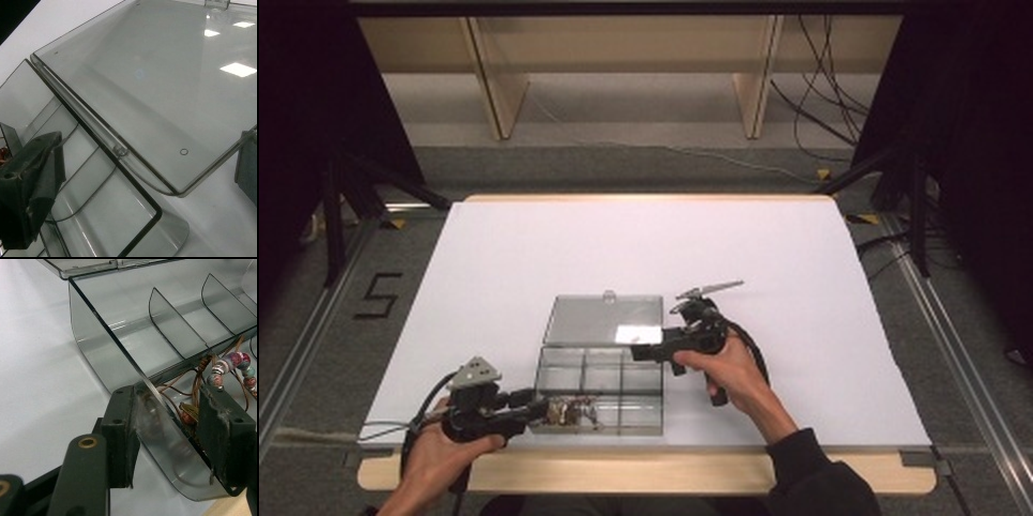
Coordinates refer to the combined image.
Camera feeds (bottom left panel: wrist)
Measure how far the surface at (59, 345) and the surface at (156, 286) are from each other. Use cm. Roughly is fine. 8cm.
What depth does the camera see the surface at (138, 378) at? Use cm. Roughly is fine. 10cm.
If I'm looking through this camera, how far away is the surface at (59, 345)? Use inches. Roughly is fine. 6in.
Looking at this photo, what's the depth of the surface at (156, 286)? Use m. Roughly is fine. 0.16m.
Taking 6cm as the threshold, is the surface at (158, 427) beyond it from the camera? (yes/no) Yes.
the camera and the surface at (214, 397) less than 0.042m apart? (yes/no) No.
